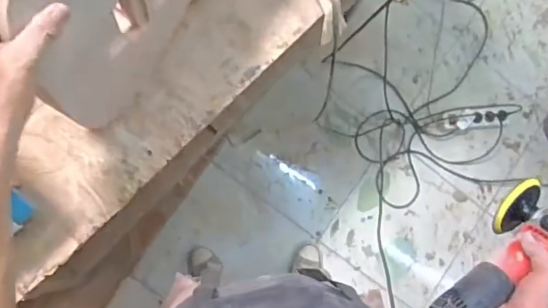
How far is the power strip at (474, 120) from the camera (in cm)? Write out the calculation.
Opposite edges: (443, 120), (514, 112)
Actual size: about 22.5 cm
Size in the image = sqrt((514 - 443)^2 + (120 - 112)^2) = 71 px
Focal length: about 480 px
Distance from the camera = focal length * actual size / size in the image = 480 * 22.5 / 71 = 152.1 cm
